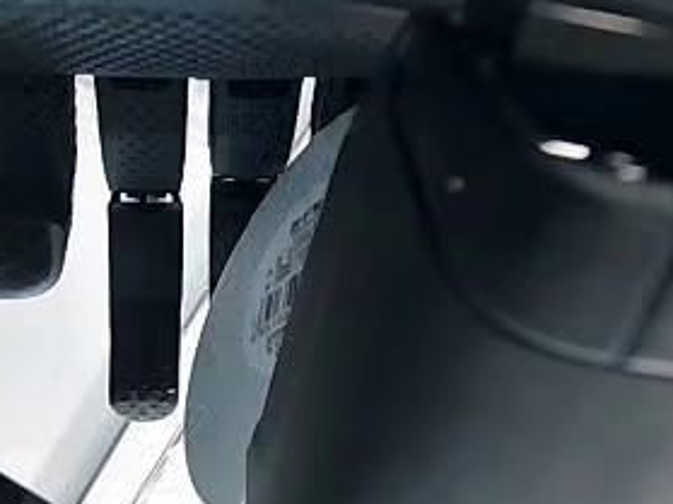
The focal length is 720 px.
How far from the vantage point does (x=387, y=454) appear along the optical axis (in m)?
0.055

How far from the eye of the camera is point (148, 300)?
15.3cm

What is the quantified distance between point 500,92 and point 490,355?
0.056ft

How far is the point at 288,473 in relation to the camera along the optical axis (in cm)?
6.3

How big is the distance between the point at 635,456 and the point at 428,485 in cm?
1.4

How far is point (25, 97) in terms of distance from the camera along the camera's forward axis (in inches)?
4.85

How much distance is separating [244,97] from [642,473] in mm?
105

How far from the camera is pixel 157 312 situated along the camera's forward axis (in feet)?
0.503

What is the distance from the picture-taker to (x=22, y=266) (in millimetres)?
123

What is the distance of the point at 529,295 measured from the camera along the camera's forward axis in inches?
1.86

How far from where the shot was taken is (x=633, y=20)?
0.165ft

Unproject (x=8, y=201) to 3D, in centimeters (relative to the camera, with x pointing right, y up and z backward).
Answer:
(-6.1, 1.0, -12.7)

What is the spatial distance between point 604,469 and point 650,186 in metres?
0.020

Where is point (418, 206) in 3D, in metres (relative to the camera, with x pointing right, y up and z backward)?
(0.005, 0.003, -0.050)

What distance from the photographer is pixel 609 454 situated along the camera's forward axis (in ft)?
0.172

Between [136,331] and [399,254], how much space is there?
0.113 meters

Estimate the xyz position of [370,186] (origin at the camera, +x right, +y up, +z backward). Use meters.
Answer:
(0.002, 0.005, -0.055)
